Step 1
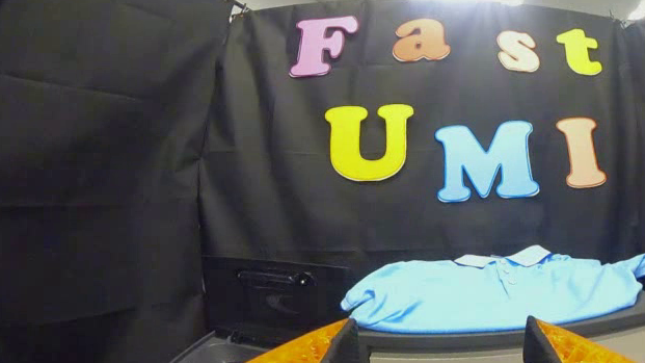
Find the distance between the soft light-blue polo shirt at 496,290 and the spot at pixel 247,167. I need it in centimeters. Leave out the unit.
104.4

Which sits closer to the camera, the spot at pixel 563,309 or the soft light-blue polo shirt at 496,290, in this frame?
spot at pixel 563,309

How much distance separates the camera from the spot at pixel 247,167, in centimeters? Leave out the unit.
127.4

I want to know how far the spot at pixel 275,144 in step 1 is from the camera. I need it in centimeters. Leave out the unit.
129.7

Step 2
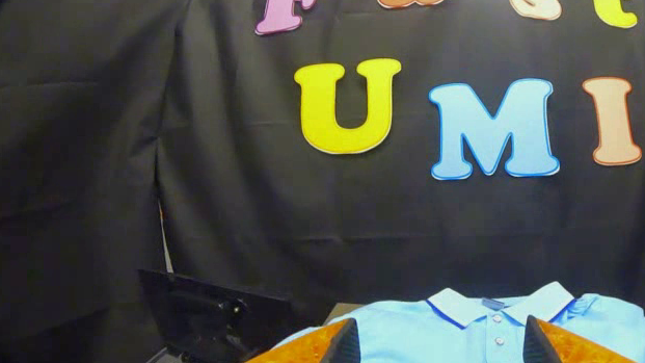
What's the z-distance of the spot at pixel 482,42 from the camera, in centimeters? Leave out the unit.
83.8

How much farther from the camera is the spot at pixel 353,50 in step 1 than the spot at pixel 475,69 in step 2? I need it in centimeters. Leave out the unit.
46.5

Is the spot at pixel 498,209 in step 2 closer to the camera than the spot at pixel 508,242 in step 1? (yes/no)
Yes.

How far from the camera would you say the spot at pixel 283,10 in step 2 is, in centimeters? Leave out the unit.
106.0

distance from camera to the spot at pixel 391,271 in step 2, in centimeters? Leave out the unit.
95.4

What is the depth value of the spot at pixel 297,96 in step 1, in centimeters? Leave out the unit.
132.8

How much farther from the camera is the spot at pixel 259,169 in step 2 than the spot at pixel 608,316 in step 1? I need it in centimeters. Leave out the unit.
81.5

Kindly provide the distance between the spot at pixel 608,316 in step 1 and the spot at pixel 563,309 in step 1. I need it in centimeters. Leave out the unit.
5.7

